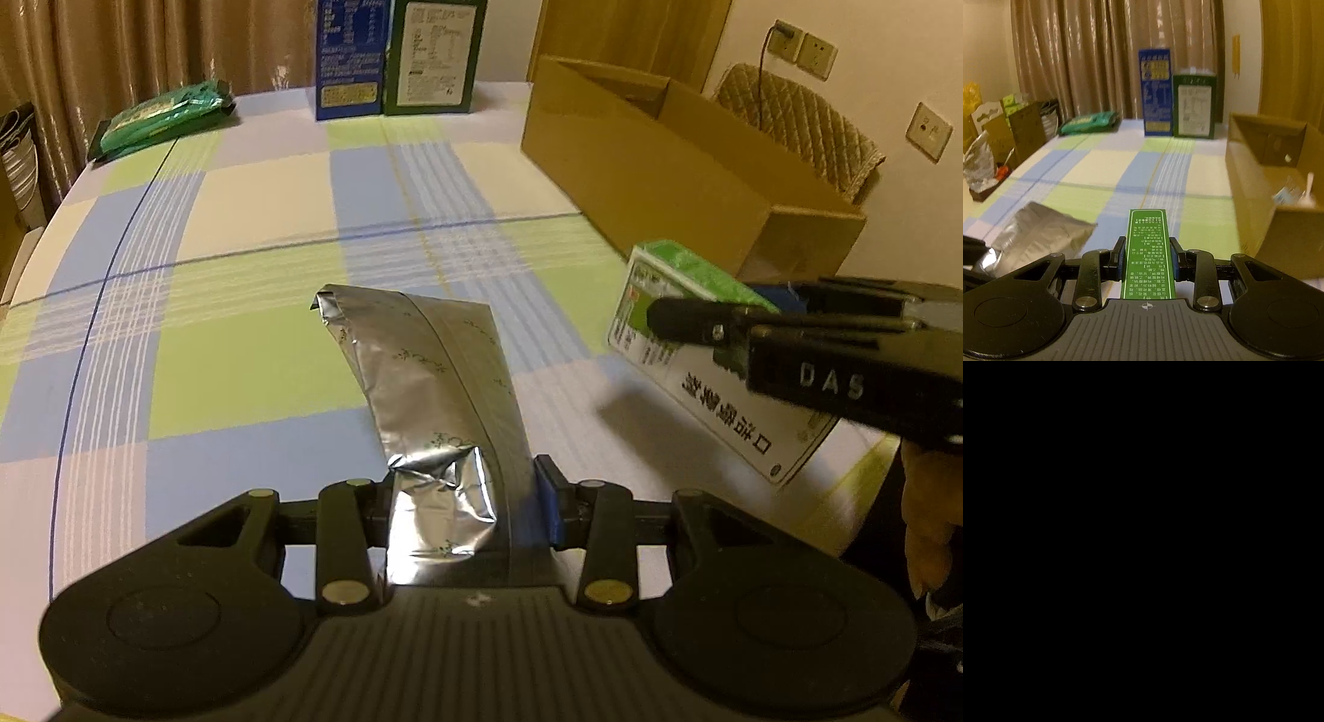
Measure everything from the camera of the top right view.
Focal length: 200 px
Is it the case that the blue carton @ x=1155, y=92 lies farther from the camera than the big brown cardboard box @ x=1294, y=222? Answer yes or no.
yes
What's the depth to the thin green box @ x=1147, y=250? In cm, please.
11.3 cm
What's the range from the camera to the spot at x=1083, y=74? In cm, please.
147.5 cm
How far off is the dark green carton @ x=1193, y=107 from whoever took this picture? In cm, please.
55.4 cm
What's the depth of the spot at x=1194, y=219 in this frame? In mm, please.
337 mm
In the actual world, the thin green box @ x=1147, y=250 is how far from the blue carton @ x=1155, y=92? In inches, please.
21.1 in
